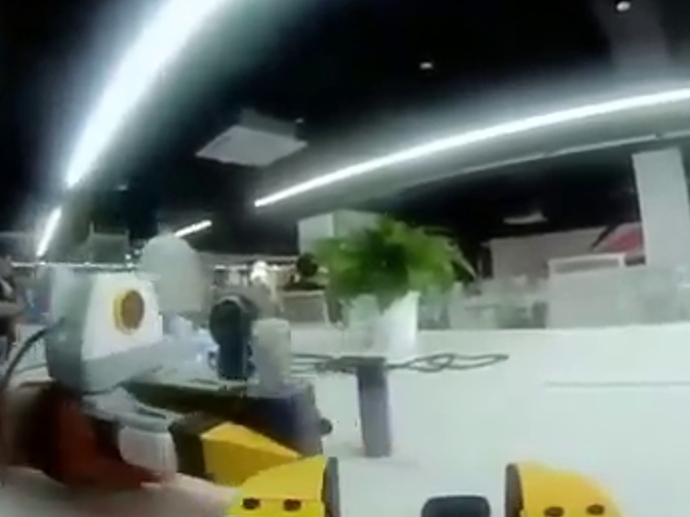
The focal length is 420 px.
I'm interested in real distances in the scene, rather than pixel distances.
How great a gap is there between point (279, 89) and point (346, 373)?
10.609 ft

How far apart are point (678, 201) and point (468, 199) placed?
103.66 inches

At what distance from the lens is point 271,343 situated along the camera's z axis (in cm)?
20.4

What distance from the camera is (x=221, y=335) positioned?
673 mm

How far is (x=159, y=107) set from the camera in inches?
138.53

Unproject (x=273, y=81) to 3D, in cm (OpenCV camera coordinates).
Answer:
(-64.5, -145.3, 330.1)

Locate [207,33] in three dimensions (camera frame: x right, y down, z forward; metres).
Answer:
(-1.058, -1.570, 2.626)

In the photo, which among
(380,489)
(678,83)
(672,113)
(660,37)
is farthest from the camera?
(672,113)

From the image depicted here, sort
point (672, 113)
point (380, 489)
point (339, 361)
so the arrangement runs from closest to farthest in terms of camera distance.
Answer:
point (380, 489) < point (339, 361) < point (672, 113)

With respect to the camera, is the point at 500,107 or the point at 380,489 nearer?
the point at 380,489

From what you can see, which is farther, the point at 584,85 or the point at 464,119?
the point at 464,119

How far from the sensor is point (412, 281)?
0.941 m

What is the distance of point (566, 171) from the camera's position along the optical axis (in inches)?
179.02

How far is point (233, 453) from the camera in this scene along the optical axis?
178mm

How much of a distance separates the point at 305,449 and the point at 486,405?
304 mm

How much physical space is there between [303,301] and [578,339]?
284.5 cm

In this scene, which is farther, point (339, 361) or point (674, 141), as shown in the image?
point (674, 141)

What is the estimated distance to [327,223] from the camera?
5.301 meters

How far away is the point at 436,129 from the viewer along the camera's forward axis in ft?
13.474

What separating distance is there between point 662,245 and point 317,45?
418.6 cm

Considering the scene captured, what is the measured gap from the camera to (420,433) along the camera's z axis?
363mm

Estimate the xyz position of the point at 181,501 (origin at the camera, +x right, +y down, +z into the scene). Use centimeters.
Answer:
(-11.8, 15.8, 23.7)

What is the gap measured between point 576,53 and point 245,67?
261.3cm
